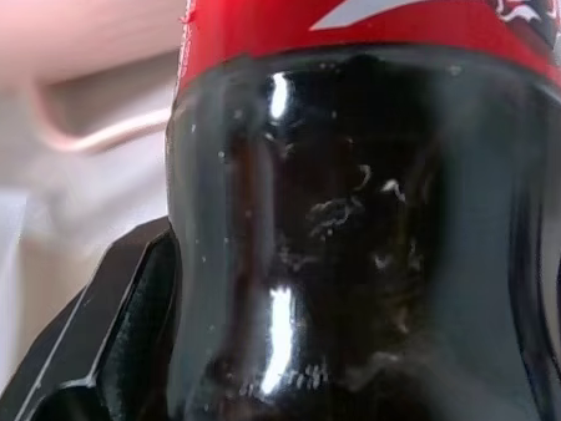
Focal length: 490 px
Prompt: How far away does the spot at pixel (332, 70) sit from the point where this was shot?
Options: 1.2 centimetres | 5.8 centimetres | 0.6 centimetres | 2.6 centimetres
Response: 5.8 centimetres

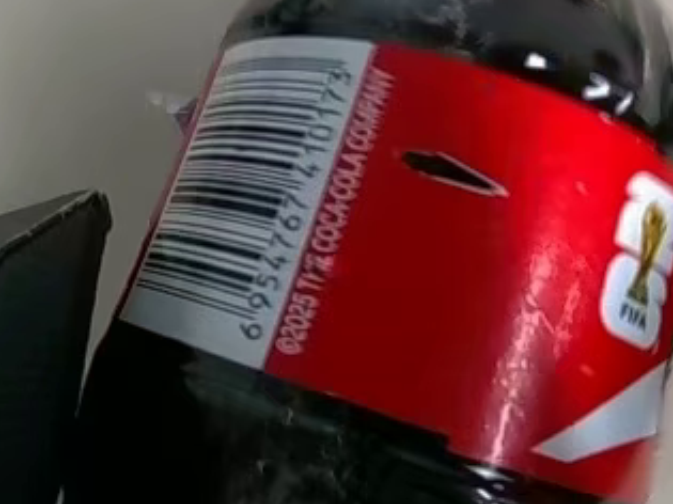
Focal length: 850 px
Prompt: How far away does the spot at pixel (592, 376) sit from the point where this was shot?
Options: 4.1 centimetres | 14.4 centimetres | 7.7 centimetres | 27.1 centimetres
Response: 7.7 centimetres

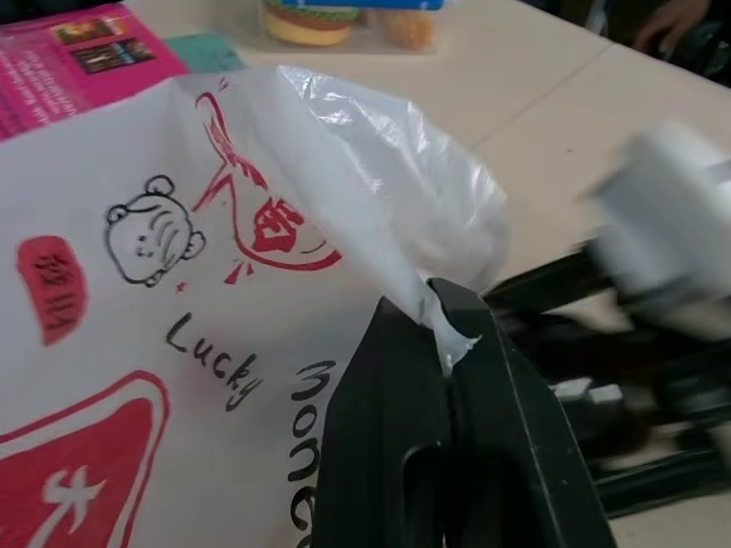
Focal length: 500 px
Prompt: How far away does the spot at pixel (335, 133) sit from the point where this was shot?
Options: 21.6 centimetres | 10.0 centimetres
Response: 10.0 centimetres

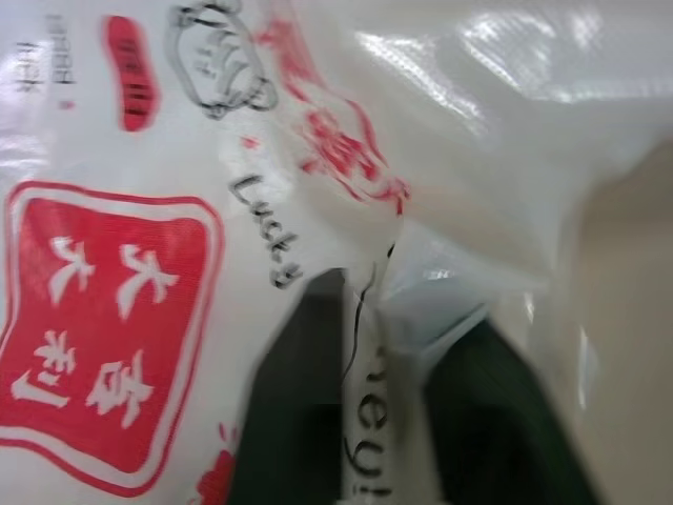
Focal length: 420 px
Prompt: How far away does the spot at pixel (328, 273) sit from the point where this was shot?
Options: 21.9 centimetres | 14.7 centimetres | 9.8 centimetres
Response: 9.8 centimetres

